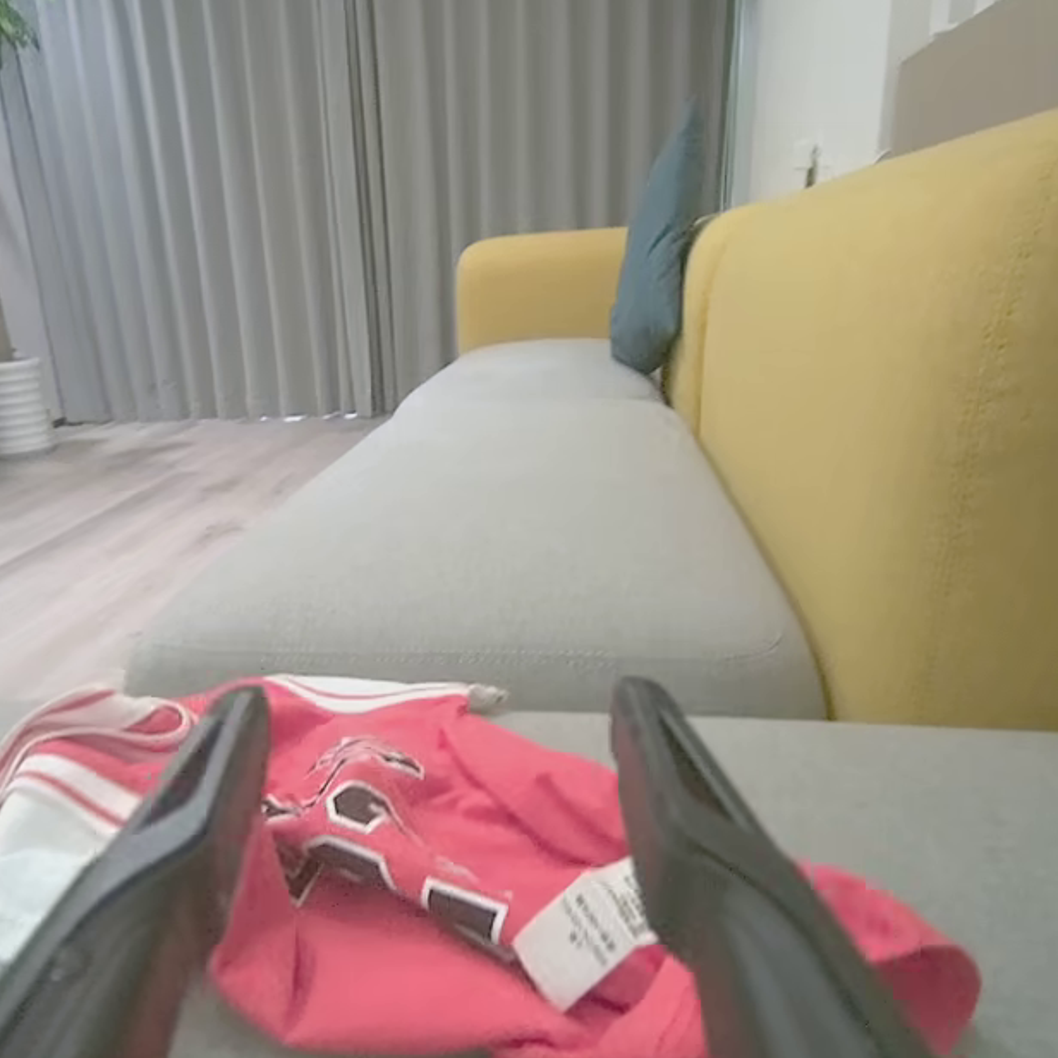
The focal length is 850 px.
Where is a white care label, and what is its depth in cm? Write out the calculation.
Location: (583, 931)
Endpoints: (561, 894), (616, 966)
Size in pixels = √((616 - 561)² + (966 - 894)²) = 91 px
Real size ≈ 2.5 cm
Depth = focal length × real size / size in pixels = 850 × 2.5 / 91 = 23.4 cm
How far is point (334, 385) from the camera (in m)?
3.794
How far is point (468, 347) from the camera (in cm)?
285.2
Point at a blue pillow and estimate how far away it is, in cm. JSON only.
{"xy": [658, 241], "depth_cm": 167.4}
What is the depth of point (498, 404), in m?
1.506
